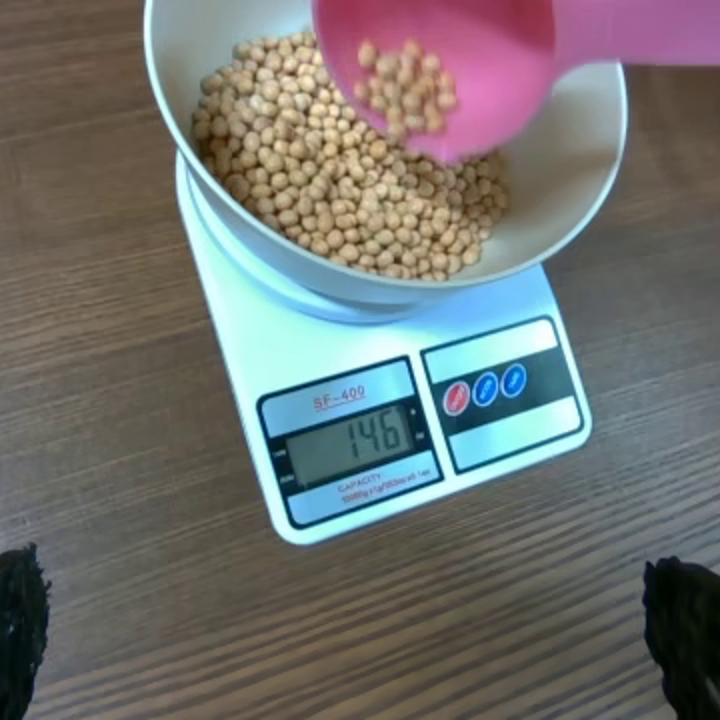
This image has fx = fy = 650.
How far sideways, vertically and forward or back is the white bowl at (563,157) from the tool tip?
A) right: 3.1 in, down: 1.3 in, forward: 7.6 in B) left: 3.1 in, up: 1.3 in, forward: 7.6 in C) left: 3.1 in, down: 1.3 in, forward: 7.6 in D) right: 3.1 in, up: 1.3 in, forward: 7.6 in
D
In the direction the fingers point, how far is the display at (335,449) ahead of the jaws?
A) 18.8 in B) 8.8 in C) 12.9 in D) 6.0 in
D
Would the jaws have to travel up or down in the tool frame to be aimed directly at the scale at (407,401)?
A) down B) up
A
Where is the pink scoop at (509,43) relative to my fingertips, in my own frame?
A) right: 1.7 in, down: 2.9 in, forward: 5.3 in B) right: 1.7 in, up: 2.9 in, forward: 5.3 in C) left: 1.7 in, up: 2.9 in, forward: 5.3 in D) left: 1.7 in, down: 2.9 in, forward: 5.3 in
B
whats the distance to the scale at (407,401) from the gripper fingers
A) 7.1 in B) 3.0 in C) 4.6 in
A
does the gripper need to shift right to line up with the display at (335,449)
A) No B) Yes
A
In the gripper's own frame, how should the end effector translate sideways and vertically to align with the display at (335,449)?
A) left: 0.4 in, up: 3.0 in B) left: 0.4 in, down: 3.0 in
B
